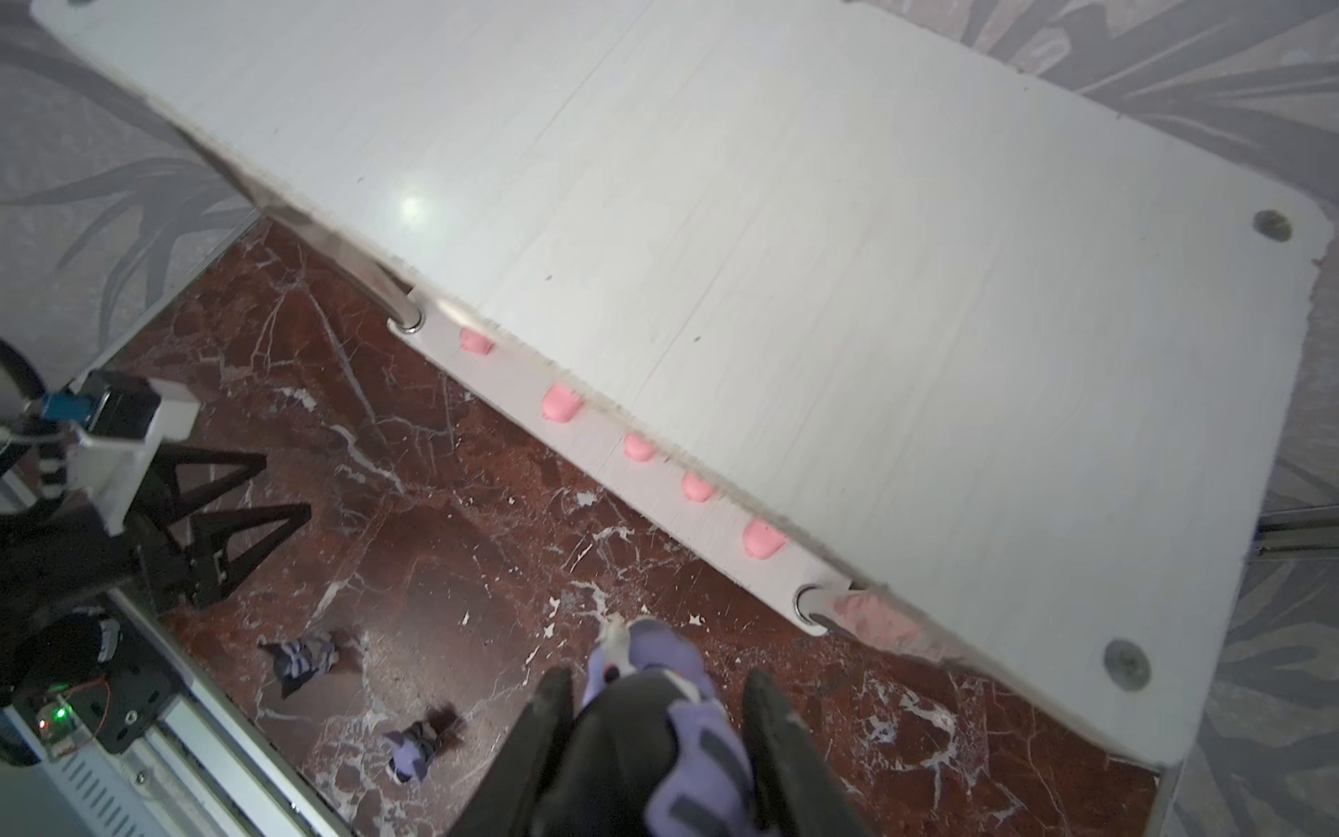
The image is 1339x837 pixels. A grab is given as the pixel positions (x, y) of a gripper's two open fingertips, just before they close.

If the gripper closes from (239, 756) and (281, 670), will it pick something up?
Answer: No

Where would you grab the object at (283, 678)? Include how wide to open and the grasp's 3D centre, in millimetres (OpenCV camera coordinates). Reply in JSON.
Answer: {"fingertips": [[289, 702], [330, 621]], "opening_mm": 68, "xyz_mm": [-314, 205, 434]}

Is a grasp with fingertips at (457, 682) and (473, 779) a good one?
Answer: No

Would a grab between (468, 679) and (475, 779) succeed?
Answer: No

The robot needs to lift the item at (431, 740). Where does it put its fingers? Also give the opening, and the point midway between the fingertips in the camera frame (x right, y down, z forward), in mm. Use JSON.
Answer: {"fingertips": [[417, 704], [427, 786]], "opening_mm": 62, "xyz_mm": [-205, 271, 422]}

